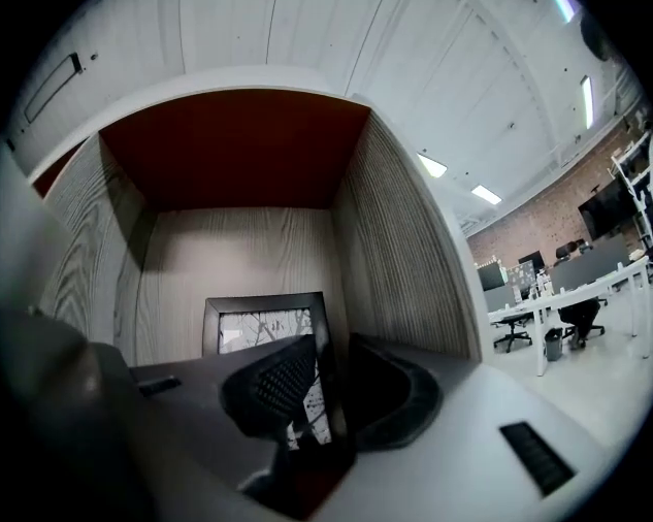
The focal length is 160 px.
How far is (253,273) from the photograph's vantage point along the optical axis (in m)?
0.138

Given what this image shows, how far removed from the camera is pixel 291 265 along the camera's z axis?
0.488 ft

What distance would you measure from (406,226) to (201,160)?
0.169m

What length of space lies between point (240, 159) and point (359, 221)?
11.6 cm

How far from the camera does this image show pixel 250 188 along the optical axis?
143mm

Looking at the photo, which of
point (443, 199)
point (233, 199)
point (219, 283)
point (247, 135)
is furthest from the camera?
point (233, 199)

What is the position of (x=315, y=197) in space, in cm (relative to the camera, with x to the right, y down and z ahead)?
(-1.3, -7.2, 16.8)

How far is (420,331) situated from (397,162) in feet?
0.304

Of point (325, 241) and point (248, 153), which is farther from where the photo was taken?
point (325, 241)

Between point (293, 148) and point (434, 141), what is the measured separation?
2.389m

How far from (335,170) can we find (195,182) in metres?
0.142

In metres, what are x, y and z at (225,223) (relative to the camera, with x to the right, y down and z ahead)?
(-0.110, -0.041, 0.151)

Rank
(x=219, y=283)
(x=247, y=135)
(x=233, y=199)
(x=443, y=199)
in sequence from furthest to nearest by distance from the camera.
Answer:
(x=233, y=199), (x=219, y=283), (x=247, y=135), (x=443, y=199)

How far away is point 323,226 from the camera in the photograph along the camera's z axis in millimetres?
173

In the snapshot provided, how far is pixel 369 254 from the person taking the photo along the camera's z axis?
10.9 centimetres

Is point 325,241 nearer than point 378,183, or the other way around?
point 378,183

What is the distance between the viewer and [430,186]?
61 mm

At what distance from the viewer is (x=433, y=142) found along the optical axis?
1.456 m

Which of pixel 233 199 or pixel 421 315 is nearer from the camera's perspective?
pixel 421 315

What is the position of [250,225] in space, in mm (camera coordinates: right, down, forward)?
(-82, -38, 156)

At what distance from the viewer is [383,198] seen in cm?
9.2

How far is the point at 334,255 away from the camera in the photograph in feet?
0.533

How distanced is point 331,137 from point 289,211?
0.298 ft
